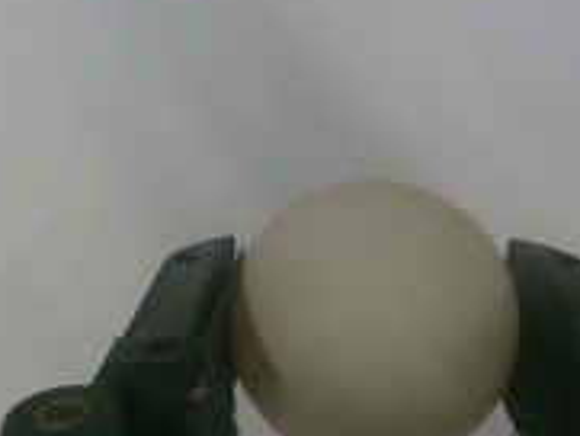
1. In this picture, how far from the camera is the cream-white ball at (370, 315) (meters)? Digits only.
0.086
